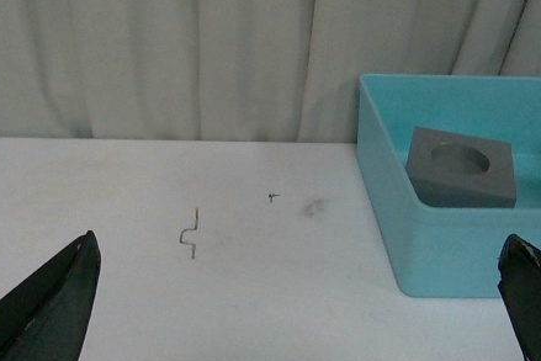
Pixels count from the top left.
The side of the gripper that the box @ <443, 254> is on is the right.
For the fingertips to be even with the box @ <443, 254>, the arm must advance 8 inches.
